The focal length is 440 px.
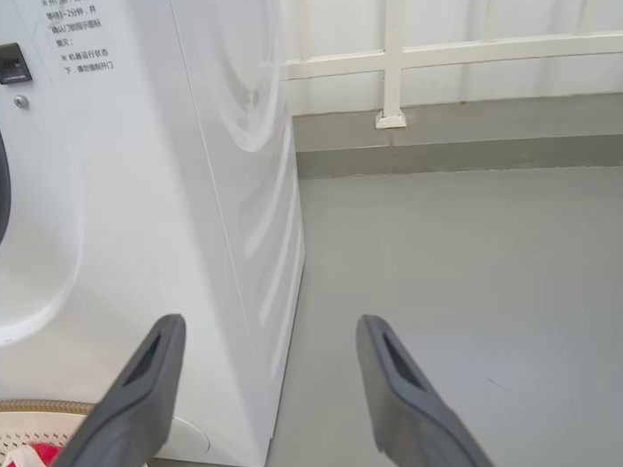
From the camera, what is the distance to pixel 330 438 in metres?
0.53

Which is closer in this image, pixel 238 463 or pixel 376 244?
pixel 238 463

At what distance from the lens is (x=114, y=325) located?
1.134ft

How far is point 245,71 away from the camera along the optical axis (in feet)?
1.35

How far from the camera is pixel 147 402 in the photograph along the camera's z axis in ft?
0.24

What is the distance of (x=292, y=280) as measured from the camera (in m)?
0.68

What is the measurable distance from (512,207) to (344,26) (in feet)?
1.88

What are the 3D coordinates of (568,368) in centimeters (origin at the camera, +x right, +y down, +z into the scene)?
(34.3, 18.2, 60.0)

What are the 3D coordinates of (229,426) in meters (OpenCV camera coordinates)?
(-0.084, 0.198, 0.417)

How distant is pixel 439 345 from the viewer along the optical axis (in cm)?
65.1

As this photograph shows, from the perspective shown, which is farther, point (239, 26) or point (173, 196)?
point (239, 26)

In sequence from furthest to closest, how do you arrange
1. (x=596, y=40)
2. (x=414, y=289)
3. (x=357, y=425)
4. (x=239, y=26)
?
1. (x=596, y=40)
2. (x=414, y=289)
3. (x=357, y=425)
4. (x=239, y=26)

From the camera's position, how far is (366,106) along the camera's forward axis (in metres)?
1.24

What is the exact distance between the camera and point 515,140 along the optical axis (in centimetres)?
105.4

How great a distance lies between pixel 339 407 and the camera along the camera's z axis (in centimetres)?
56.7

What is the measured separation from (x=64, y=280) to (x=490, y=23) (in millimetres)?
1105

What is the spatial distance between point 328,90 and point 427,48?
256 mm

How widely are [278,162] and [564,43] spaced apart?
87.6 cm

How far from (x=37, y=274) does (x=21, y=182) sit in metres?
0.09

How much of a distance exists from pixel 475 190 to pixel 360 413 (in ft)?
2.10

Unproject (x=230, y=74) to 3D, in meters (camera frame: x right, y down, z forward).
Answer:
(-0.067, -0.128, 0.365)

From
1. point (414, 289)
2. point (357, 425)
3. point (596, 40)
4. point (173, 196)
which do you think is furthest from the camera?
point (596, 40)

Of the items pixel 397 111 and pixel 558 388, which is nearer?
pixel 558 388
